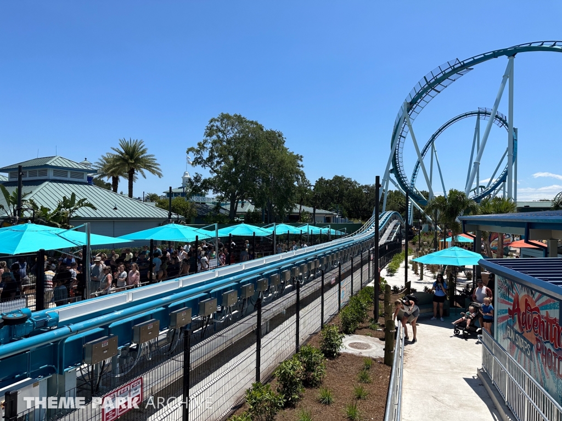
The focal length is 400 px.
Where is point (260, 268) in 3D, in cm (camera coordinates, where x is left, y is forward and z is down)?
(51, 1024, 148)

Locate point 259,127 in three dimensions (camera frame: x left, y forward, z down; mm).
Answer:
(2309, 44219, -9084)

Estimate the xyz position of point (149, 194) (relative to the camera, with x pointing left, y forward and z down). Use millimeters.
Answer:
(25921, 79812, -3085)

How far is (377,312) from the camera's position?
451 inches

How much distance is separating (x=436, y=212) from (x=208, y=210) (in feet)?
103

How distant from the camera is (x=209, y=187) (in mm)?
44844

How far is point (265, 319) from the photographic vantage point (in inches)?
374

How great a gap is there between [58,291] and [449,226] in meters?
21.7

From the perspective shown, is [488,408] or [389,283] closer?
[488,408]

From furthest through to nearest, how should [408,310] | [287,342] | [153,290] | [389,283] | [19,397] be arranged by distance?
[389,283], [408,310], [287,342], [153,290], [19,397]

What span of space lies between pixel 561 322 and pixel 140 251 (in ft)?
51.7

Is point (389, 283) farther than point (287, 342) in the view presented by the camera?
Yes

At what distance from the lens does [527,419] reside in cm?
511

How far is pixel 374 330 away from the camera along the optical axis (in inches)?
415

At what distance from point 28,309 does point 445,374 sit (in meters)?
7.17

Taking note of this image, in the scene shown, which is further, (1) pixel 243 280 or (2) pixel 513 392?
(1) pixel 243 280

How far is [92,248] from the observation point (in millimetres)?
18078

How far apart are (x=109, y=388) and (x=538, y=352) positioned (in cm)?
570

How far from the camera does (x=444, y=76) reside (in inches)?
1447

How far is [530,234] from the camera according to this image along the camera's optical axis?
11.1 m

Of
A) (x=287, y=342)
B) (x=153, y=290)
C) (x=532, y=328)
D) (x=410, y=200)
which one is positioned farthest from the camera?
(x=410, y=200)

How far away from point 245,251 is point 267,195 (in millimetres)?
23677

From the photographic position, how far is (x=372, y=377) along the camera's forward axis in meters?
7.35
